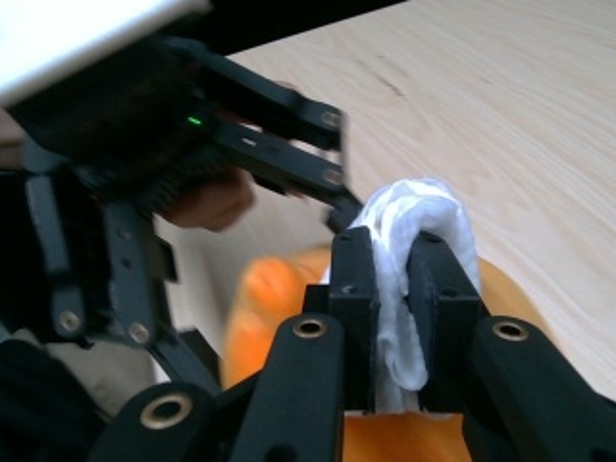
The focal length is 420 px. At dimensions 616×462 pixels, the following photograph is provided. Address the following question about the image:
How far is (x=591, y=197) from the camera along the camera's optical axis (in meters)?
0.273

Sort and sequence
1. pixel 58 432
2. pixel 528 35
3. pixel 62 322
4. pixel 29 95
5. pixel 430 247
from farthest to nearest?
1. pixel 528 35
2. pixel 58 432
3. pixel 62 322
4. pixel 29 95
5. pixel 430 247

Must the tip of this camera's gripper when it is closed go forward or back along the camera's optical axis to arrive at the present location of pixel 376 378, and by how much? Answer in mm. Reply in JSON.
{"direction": "back", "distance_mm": 29}

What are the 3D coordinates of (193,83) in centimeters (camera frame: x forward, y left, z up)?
(14.9, 3.9, 5.1)

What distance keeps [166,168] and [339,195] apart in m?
0.061

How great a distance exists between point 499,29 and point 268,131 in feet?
1.386

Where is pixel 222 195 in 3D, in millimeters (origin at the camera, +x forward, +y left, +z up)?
(174, 34, 14)

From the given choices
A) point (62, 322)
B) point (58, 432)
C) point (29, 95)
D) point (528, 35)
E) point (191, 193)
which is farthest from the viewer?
point (528, 35)

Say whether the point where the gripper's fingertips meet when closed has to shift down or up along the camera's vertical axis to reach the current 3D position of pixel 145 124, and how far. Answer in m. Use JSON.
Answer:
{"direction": "up", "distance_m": 0.042}

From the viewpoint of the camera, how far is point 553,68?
0.387 metres

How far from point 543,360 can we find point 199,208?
0.460 ft

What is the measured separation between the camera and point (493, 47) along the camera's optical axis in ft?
1.420

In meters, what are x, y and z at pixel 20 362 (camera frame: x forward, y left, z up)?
(0.338, 0.218, -0.101)

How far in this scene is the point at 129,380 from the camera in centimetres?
32.6

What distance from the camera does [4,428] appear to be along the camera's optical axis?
276 mm

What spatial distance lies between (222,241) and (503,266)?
0.621 ft

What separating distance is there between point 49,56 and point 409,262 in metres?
0.094

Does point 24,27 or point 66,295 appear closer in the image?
point 24,27

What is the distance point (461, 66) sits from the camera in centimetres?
41.5

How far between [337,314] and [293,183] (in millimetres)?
84

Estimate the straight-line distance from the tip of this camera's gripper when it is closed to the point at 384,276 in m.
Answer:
0.019

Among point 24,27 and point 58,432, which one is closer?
point 24,27

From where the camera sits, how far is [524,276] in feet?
0.791

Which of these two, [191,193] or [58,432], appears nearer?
[191,193]

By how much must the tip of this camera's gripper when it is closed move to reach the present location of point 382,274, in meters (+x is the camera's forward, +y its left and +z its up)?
(-0.019, 0.002, -0.003)

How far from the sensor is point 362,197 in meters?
0.310

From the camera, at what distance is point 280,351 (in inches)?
2.52
